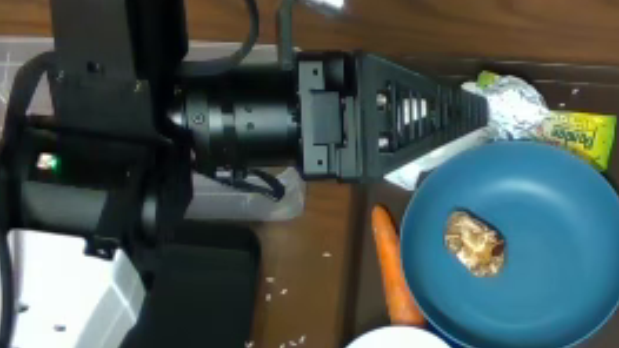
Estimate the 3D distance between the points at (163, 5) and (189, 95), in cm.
5.1
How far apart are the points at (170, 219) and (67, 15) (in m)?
0.104
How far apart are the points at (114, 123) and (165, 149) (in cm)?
2.7
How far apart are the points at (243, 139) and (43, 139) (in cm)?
10.1
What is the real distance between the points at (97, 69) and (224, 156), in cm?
8.3
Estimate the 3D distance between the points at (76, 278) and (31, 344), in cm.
3.4
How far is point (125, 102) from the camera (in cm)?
51.3
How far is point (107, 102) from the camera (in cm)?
51.4
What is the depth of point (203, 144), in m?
0.554
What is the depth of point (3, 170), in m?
0.487
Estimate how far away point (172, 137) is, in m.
0.525
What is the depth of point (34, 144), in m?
0.495
